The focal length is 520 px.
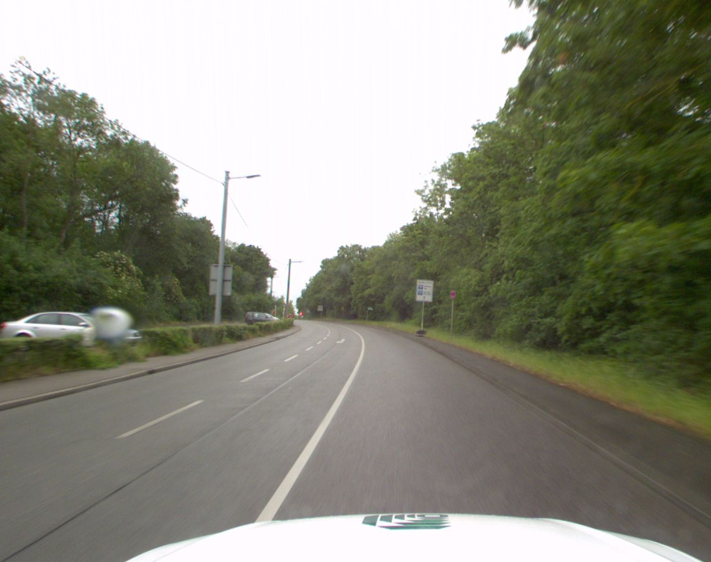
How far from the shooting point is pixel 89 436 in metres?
7.15

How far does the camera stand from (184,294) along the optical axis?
72831 mm

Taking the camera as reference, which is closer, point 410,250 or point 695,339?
point 695,339

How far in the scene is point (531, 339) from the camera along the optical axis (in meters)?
20.4

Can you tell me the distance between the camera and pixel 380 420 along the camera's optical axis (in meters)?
7.69

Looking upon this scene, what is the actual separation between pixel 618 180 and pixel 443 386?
5.35 meters

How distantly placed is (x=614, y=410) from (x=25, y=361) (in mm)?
12527

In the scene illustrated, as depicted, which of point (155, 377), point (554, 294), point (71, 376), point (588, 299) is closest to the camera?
point (71, 376)

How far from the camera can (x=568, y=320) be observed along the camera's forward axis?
16330 millimetres

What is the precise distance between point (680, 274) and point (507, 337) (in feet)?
46.1

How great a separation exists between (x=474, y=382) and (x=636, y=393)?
441 centimetres

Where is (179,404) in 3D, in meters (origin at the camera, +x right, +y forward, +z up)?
(-3.12, 9.65, -2.22)

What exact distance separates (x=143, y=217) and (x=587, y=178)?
49.7 m

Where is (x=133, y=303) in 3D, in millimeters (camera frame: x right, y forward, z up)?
(-19167, 47925, -2094)

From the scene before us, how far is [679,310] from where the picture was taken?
34.6 feet

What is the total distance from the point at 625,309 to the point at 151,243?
5242 cm

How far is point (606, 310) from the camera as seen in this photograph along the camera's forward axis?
15.8 m

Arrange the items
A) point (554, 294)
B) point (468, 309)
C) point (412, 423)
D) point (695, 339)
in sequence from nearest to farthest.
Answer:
point (412, 423)
point (695, 339)
point (554, 294)
point (468, 309)

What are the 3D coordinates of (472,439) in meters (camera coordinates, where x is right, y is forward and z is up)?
(1.48, 6.33, -1.96)

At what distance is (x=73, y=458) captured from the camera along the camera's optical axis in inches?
236

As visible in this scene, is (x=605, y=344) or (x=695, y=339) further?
(x=605, y=344)

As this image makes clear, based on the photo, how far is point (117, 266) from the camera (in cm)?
4750

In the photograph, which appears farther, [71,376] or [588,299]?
[588,299]
